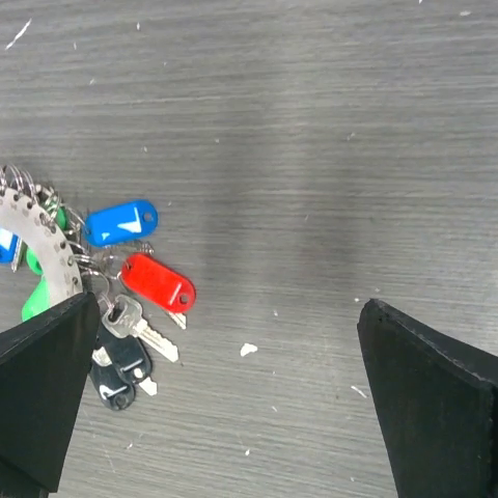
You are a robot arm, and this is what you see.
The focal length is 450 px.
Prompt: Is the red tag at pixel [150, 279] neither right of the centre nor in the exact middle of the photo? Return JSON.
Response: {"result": "yes"}

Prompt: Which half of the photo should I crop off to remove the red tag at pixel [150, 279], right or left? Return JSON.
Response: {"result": "left"}

